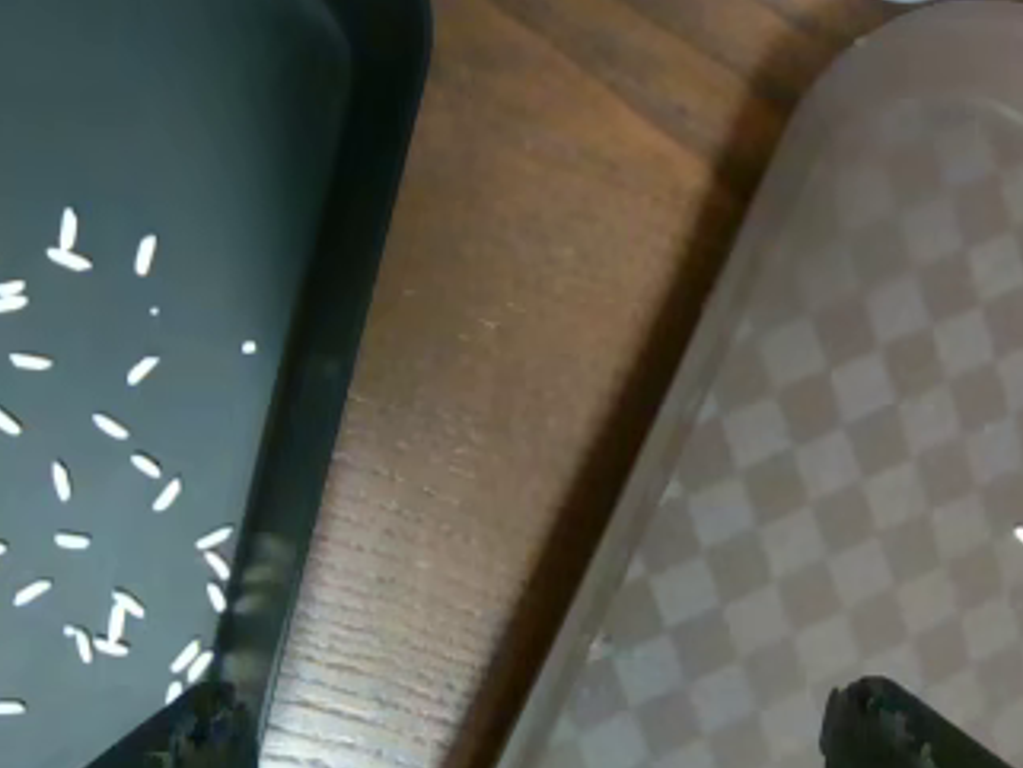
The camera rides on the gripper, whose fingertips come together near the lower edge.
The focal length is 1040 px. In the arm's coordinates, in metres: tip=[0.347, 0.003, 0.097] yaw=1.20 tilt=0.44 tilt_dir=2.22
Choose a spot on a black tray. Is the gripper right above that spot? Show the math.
Black tray: pixel (189, 52)
Where the gripper would land: (397, 494)
Error right in the image ≈ -0.037 m
Error up in the image ≈ 0.080 m
Image right, in the arm's axes = (cos(yaw), sin(yaw)) = (cos(1.20), sin(1.20)) = (0.362, 0.932)
Image up, in the arm's axes = (-sin(yaw), cos(yaw)) = (-0.932, 0.362)
Move = error right × image right + error up × image up = -0.037 × (0.362, 0.932) + 0.080 × (-0.932, 0.362) = (-0.088, -0.006) m
Goal = tip + move = (0.347, 0.003) + (-0.088, -0.006) = (0.259, -0.003) m
Distance to move = √((-0.088)² + (-0.006)²) = 0.088 m
Lined up (within 0.02 m)? 0.088 ≥ 0.02, so no
